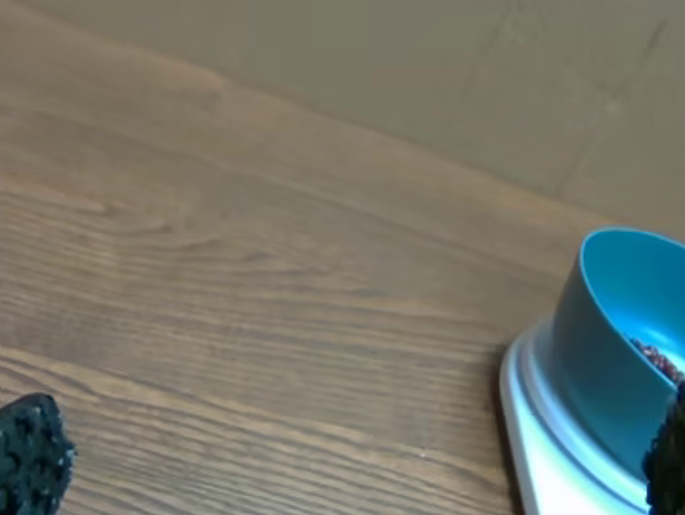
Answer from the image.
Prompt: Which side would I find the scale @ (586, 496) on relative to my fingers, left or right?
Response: Right!

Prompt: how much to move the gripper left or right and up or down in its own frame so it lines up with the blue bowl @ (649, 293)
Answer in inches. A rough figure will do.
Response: It's 7 in to the right and 6 in down.

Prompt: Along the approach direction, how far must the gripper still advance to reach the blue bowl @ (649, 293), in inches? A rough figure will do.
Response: That'd be 10 in.

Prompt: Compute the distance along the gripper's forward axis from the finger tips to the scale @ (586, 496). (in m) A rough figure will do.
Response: About 0.14 m.

